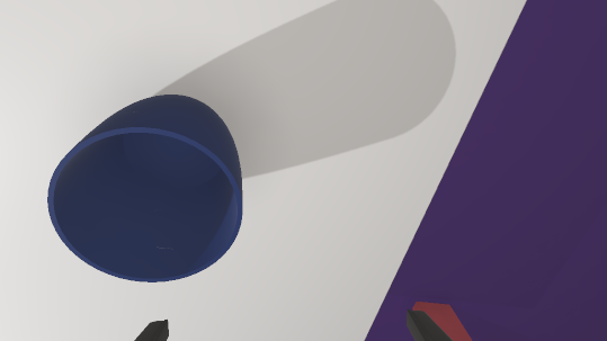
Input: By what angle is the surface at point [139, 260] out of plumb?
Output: Approx. 1 deg.
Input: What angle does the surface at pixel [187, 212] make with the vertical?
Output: Approx. 9 deg.
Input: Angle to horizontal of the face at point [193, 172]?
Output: Approx. 0 deg.
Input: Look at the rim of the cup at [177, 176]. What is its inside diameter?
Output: Approx. 7.3 centimeters.
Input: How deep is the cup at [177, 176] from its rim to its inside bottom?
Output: Approx. 6.6 centimeters.
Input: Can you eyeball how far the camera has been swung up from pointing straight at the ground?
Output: Approx. 30 deg.
